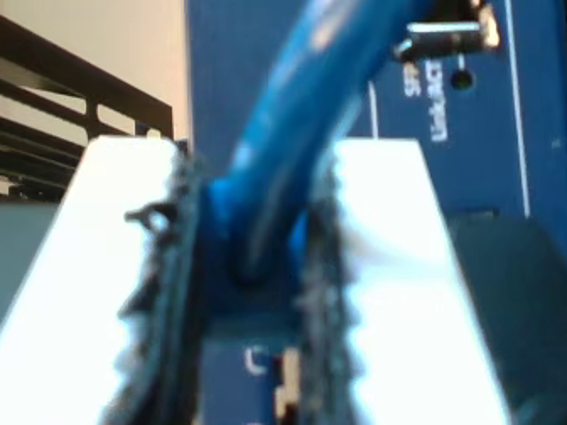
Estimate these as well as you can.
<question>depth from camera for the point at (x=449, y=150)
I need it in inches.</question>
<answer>4.5</answer>
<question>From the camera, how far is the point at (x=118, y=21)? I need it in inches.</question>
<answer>119.0</answer>
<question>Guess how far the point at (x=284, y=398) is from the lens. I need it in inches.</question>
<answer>4.6</answer>
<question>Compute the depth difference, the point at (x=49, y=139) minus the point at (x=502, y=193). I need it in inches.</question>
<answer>13.0</answer>
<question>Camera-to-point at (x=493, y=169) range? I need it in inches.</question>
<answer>4.5</answer>
